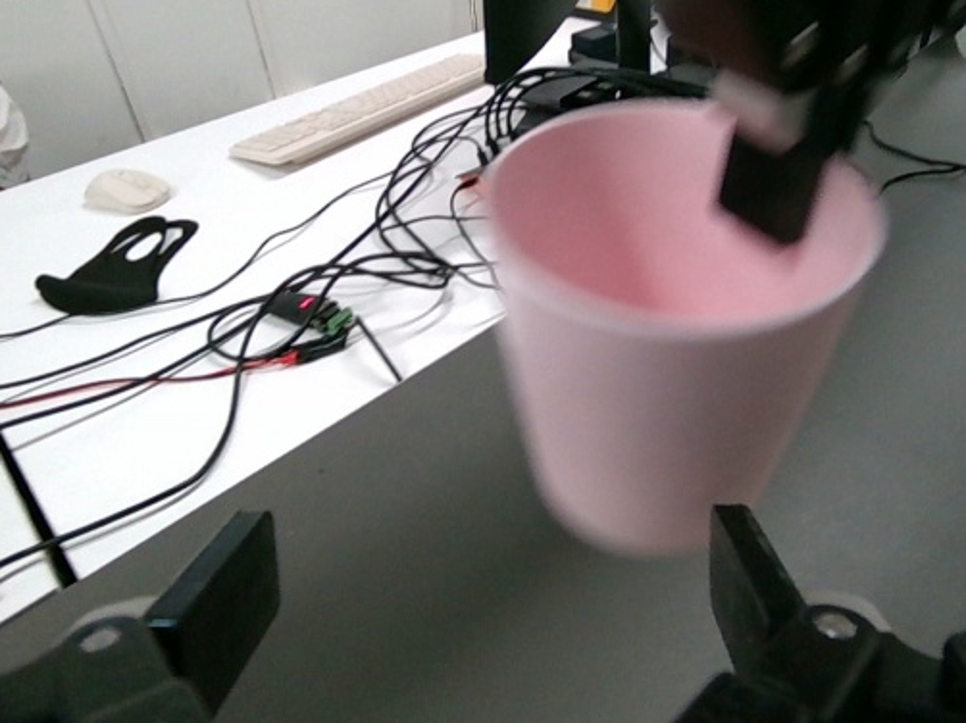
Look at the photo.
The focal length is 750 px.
> Are the gripper and the cup seen at <670, 333> aligned to within 0.04 metres?
No
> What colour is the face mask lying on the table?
The face mask is black.
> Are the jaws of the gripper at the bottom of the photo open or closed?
Open
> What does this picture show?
A robot gripper holds a pink cup above a grey surface, next to a white table with tangled cables, a black face mask, a mouse and a keyboard.
